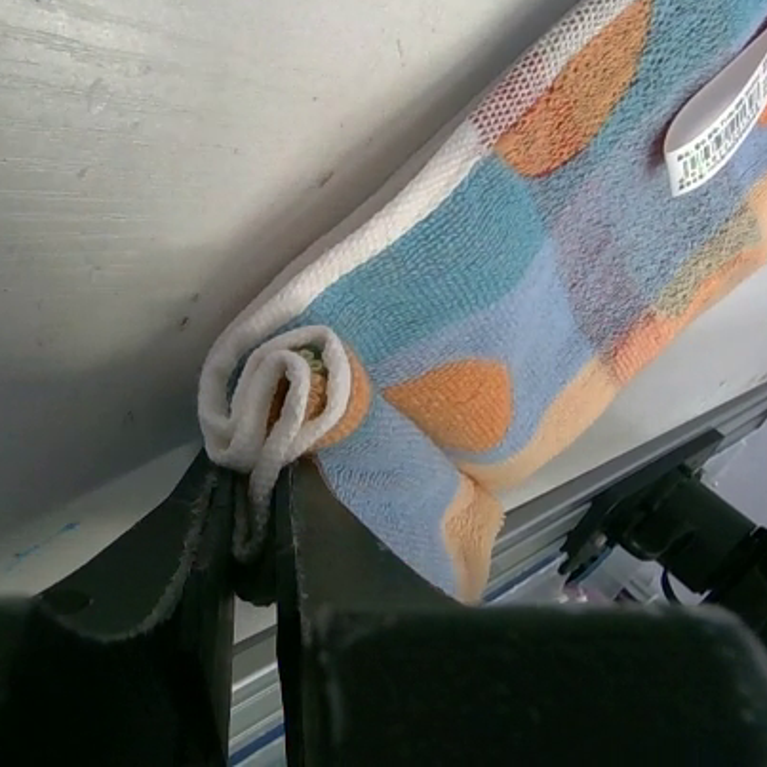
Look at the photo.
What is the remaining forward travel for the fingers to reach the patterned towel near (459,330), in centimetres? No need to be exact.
2 cm in the pointing direction.
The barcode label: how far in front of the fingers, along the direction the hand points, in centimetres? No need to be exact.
6 cm ahead.
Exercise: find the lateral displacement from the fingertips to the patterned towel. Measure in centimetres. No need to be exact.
Roughly 4 cm right for the patterned towel.
